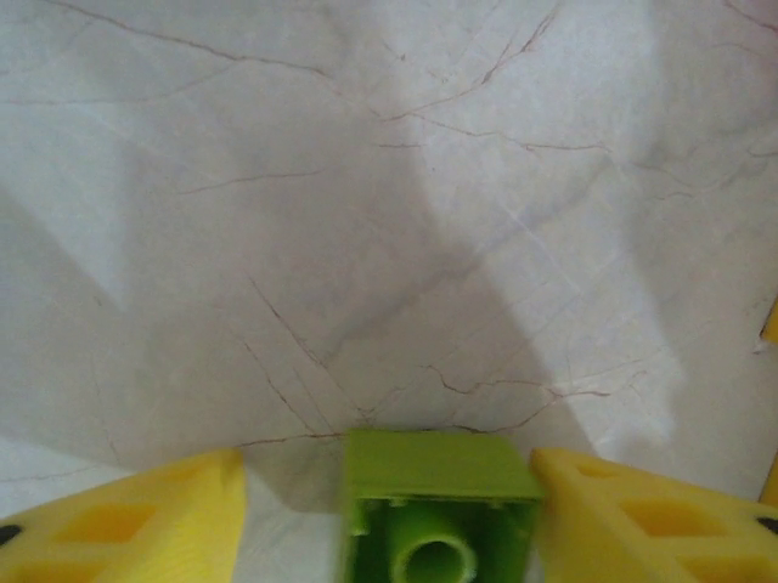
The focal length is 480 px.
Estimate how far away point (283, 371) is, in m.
0.090
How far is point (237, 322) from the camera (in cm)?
8.7
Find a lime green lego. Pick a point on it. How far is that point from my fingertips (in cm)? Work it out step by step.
Where the fingertips would meet: at (386, 473), depth ≈ 9.3 cm
Lime green lego: at (441, 509), depth ≈ 8.1 cm
Forward = object depth - fingertip depth = 8.1 - 9.3 = -1.2 cm
Right of the fingertips ≈ 0.9 cm
Down from the fingertips ≈ 0.2 cm
Total distance = √(forward² + right² + down²) = √((-1.2)² + 0.9² + 0.2²) = 1.5 cm
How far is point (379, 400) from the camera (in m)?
0.094
